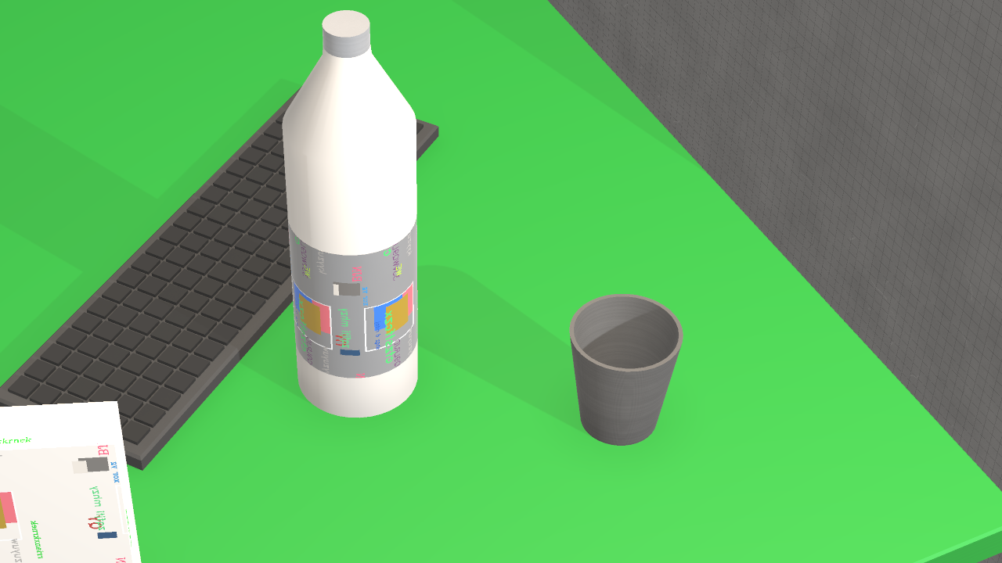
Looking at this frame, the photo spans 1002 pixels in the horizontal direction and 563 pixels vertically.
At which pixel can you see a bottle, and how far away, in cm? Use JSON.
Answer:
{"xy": [352, 227], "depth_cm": 131.8}

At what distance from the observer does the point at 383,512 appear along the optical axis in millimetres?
1370

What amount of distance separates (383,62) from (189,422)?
46.1 centimetres

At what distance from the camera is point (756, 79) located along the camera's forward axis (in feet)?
5.754

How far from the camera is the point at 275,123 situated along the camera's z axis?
166.5 cm

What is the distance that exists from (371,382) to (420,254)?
0.184 metres

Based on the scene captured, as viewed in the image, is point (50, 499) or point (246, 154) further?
point (246, 154)

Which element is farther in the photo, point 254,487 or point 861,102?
point 861,102

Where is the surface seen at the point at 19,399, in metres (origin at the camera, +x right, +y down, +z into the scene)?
(-0.343, 0.084, 1.423)

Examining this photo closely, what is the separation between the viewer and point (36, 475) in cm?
119.5

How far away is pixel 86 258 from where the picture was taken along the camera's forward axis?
1.559m

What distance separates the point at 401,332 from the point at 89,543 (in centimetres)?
27.7

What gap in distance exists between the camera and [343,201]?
1302 mm

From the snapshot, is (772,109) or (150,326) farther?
(772,109)

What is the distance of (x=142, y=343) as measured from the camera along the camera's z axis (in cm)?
146.4

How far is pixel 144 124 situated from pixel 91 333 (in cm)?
27.2

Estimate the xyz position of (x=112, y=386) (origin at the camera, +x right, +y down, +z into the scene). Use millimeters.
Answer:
(-278, 75, 1432)

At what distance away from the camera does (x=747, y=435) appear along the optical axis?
4.700 feet
